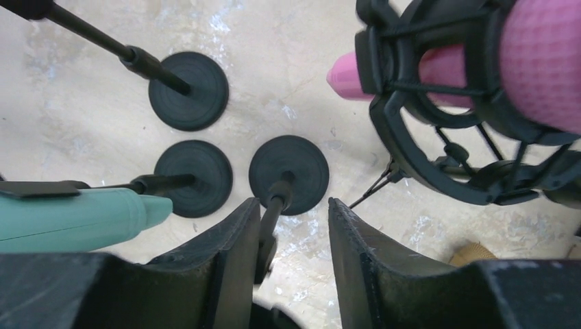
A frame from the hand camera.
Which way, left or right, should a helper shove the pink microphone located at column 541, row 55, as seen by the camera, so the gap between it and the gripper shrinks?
left
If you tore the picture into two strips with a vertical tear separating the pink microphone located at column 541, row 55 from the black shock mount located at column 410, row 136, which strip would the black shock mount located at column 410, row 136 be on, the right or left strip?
left
